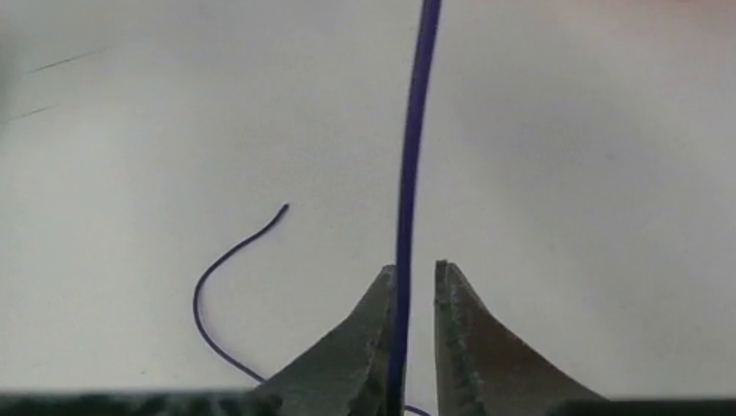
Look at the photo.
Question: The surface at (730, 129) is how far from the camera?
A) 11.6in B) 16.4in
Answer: A)

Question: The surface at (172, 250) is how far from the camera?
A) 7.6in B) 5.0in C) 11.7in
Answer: C)

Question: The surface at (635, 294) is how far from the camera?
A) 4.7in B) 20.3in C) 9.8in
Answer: C)

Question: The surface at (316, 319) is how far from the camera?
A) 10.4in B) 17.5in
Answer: A)

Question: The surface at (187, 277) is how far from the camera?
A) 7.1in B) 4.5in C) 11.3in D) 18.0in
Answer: C)

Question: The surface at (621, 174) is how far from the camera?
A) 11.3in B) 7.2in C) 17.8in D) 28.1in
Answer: A)

